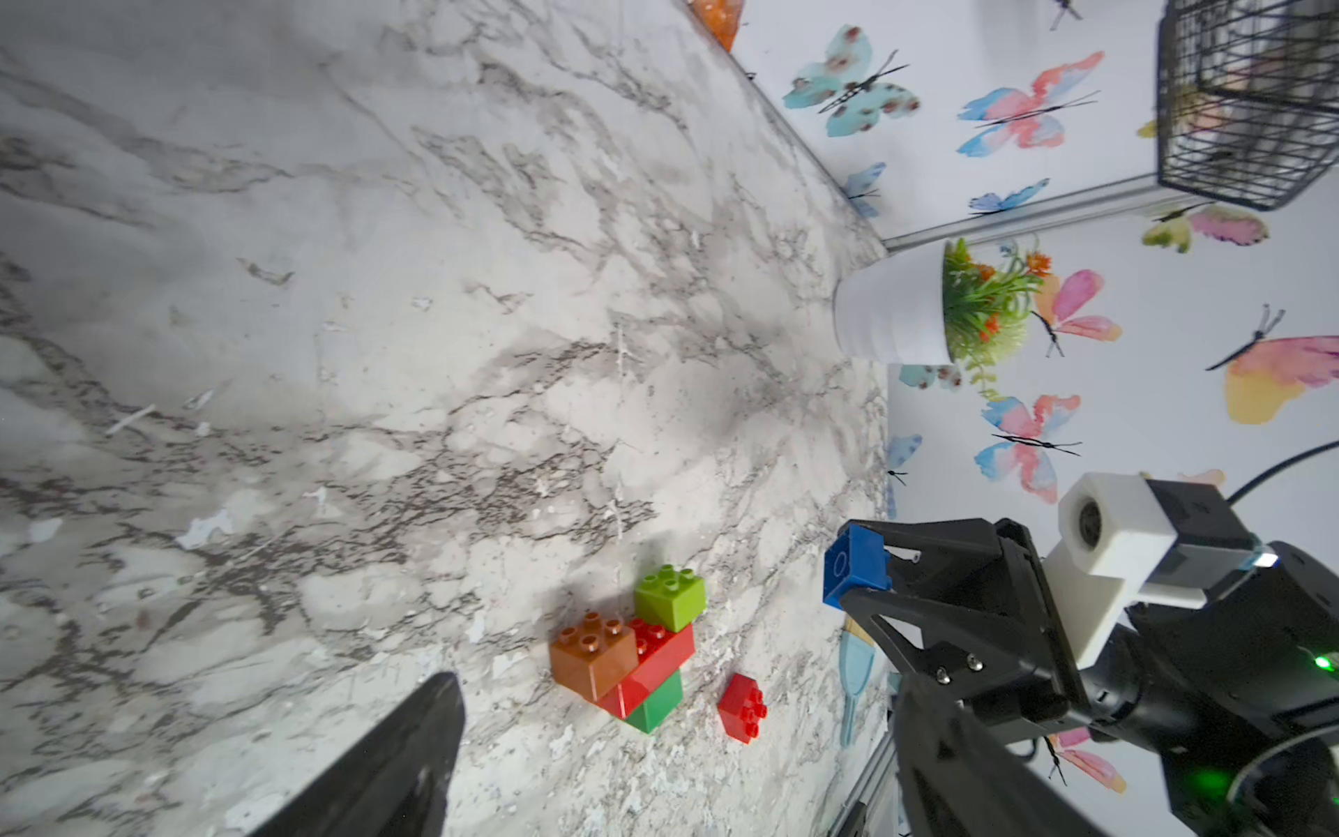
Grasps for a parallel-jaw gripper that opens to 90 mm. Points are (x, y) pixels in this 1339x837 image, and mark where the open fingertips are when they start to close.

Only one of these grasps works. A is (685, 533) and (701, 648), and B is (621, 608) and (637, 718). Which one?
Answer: B

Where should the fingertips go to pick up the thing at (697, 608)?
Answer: [[619, 605], [623, 734]]

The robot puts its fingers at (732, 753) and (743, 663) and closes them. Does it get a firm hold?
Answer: Yes

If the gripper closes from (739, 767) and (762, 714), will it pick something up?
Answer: No

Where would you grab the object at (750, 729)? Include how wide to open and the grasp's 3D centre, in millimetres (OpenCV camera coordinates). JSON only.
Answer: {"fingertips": [[726, 753], [748, 663]], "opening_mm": 62, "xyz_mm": [50, 208, 374]}

